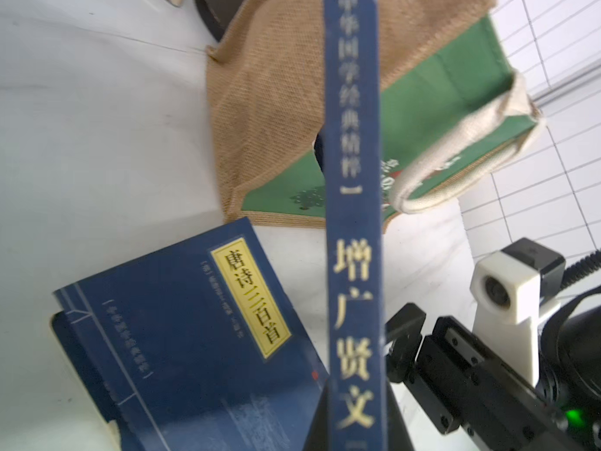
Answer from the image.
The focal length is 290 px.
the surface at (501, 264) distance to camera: 15.6 centimetres.
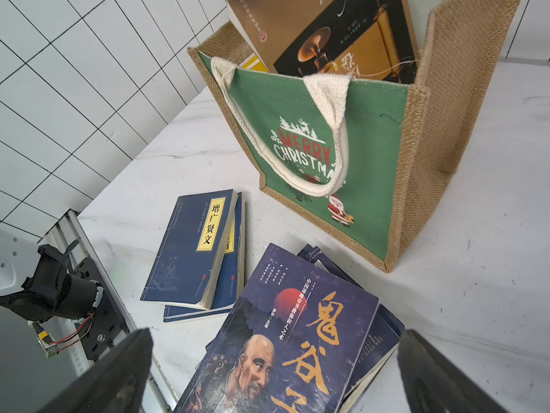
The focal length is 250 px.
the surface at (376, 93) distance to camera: 16.1 centimetres.
